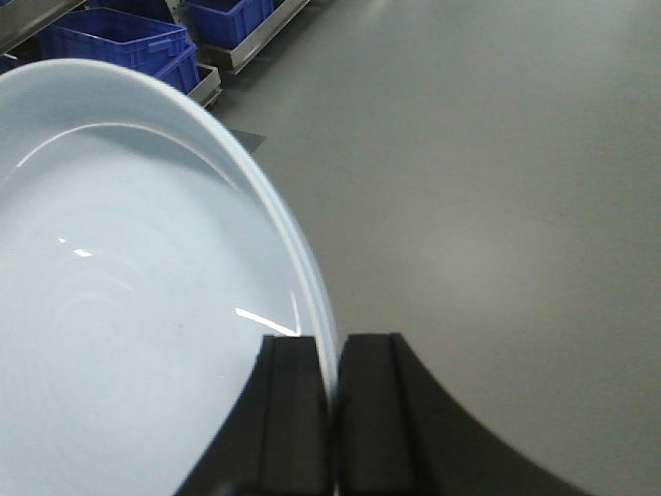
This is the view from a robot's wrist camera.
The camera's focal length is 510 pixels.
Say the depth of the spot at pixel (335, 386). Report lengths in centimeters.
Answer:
Roughly 9.6 centimeters.
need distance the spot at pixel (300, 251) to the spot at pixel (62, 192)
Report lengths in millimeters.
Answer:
About 89 millimeters, straight-line.
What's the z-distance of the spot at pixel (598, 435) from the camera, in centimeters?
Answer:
It's 118.2 centimeters away.
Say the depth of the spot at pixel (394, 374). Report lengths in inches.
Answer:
I'd say 3.8 inches.
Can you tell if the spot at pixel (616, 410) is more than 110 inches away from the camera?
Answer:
no
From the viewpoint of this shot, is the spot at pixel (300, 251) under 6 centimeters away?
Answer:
no
